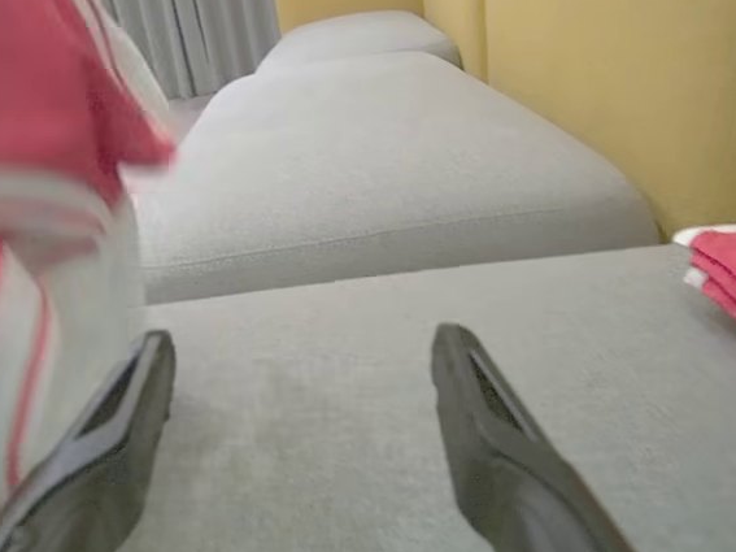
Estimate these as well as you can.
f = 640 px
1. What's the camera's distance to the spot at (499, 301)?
About 38.2 cm.
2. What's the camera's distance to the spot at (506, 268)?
About 42.3 cm.
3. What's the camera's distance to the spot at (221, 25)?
About 350.3 cm.
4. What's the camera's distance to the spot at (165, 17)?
About 346.5 cm.
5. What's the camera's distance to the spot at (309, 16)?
About 274.9 cm.
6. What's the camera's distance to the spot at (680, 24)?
About 62.7 cm.
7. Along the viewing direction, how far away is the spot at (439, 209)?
About 63.2 cm.
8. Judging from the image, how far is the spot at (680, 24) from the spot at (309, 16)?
About 235.8 cm.
